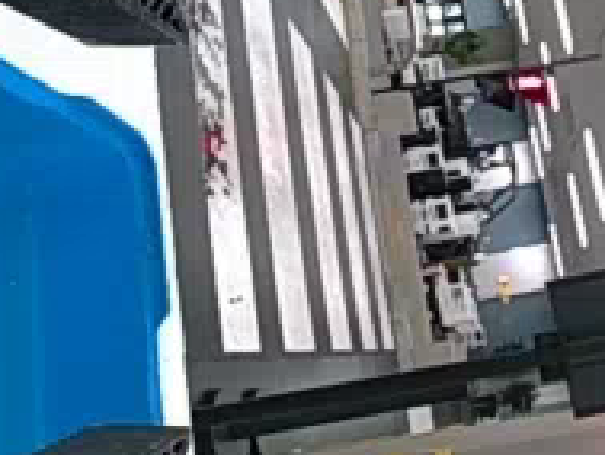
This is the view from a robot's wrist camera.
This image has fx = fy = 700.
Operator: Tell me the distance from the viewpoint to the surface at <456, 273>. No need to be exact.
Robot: Approx. 31 ft.
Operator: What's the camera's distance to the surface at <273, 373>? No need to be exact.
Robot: Approx. 11 ft.
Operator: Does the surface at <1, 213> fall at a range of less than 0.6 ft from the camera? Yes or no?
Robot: No.
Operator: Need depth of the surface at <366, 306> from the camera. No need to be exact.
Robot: Approx. 18 ft.
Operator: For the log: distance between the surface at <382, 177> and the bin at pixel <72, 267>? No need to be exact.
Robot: Approx. 24 ft.
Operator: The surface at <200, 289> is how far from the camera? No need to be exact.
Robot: Approx. 9 ft.
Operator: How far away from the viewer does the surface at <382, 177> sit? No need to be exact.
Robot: Approx. 25 ft.
